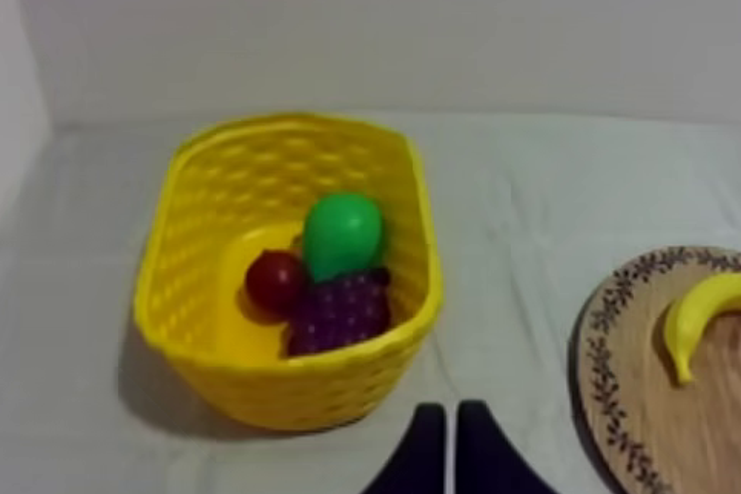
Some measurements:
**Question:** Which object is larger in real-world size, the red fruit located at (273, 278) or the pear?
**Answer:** The pear

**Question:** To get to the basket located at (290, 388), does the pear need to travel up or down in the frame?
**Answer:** Down

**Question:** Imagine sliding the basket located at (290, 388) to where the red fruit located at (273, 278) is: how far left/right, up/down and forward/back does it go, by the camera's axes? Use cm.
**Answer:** 3.6 cm to the left, then 5.8 cm up, then 10.0 cm forward

